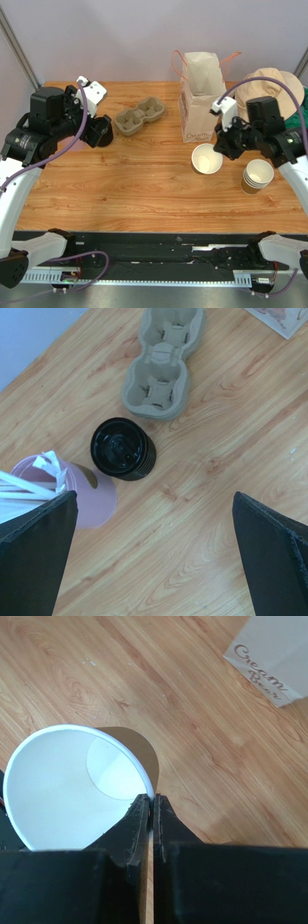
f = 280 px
The lateral shift required before the jaws line up with the grey pulp cup carrier at 164,363 is 0.012 m to the right.
Looking down the gripper's axis, the fingertips are behind the grey pulp cup carrier at 164,363 by 0.335 m.
